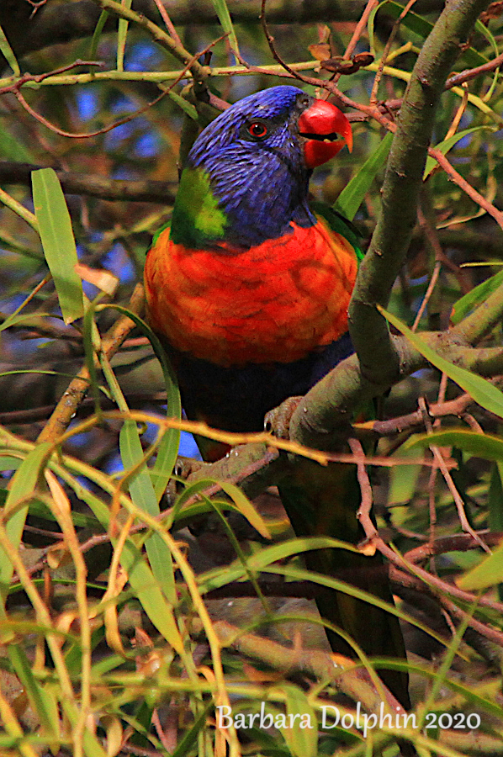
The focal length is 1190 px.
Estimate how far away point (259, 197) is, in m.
0.492
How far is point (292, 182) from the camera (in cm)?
49.9
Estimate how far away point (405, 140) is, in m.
0.305
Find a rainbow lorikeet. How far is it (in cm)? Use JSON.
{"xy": [271, 317], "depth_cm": 46.5}
